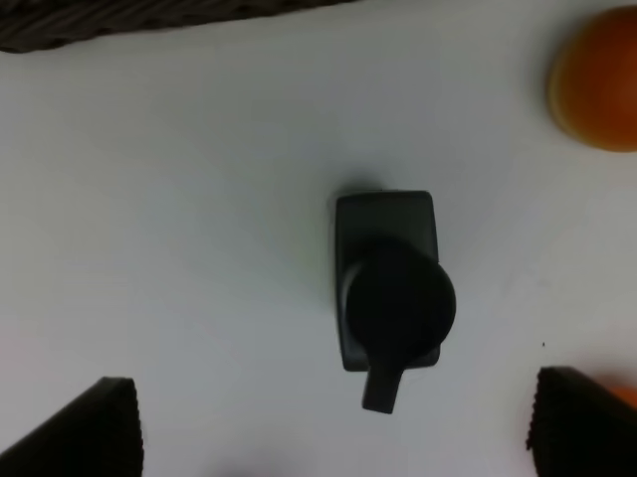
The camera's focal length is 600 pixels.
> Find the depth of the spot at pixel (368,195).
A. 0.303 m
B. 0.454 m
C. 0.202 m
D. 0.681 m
C
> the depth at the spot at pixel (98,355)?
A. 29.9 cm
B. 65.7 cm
A
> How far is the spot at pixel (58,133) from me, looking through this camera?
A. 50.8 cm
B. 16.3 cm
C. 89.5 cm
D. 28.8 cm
D
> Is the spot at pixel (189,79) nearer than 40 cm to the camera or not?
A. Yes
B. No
A
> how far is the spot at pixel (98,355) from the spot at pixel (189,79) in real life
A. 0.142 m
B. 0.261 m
A
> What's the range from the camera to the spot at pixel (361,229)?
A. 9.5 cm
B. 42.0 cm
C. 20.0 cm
C
